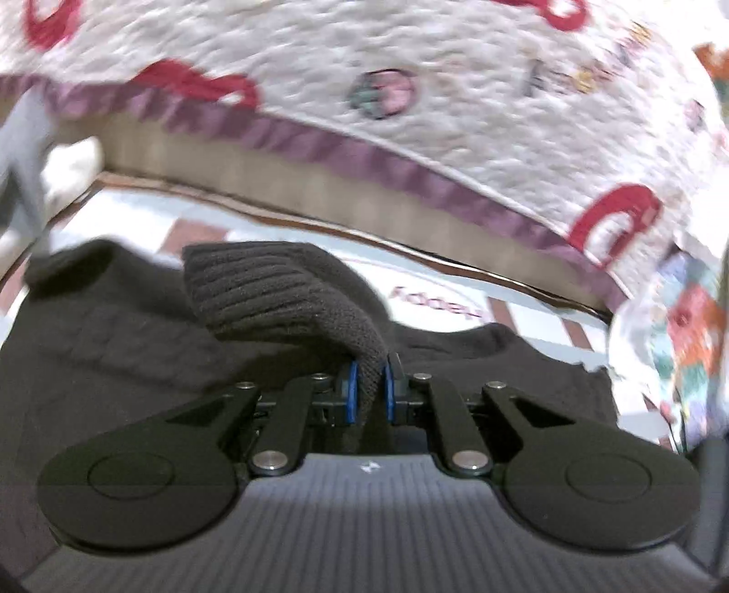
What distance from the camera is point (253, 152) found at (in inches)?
15.28

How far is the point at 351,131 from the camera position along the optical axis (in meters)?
0.38

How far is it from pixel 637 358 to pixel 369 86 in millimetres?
717

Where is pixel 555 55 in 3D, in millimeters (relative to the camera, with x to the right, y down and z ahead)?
(236, -297, 310)

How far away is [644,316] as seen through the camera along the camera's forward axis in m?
0.54

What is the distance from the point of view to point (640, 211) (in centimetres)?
43.7

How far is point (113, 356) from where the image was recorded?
0.21m

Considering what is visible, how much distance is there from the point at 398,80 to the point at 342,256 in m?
0.23

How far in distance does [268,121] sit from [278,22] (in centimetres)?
12.4

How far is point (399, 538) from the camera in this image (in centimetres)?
4.3

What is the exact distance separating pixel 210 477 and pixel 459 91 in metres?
0.42

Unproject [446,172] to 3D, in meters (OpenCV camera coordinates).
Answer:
(0.099, -0.152, 0.416)

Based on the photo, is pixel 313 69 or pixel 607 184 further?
pixel 607 184

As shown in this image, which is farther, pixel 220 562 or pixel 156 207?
pixel 156 207

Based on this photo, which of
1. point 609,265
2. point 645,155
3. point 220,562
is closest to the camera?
point 220,562

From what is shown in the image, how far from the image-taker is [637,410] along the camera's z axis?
43.5 cm

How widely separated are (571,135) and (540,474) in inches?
19.16

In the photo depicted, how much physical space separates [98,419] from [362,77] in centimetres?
41.5

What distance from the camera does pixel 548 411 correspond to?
0.07 m

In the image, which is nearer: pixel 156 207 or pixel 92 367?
pixel 92 367

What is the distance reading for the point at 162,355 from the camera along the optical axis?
0.23 meters

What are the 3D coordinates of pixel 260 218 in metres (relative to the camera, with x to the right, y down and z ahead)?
(-0.140, -0.090, 0.416)

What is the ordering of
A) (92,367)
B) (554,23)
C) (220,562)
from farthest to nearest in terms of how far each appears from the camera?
(554,23), (92,367), (220,562)
